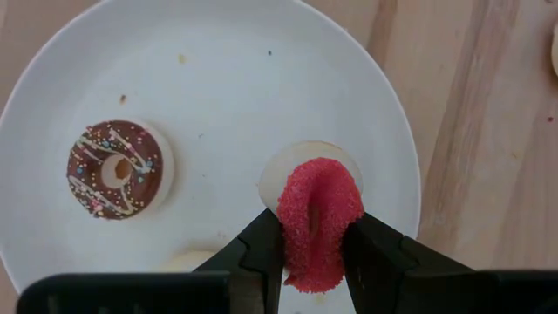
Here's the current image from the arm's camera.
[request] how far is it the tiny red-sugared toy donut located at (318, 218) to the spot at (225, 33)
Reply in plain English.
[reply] Estimated: 10.2cm.
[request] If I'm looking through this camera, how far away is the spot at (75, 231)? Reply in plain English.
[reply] Close to 14.4cm.
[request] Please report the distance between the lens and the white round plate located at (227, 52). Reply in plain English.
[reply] Looks like 14.2cm.
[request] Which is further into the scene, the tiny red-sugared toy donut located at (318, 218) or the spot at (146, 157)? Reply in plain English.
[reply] The spot at (146, 157) sits farther back.
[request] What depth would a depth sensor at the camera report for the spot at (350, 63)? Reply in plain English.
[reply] Looks like 13.0cm.
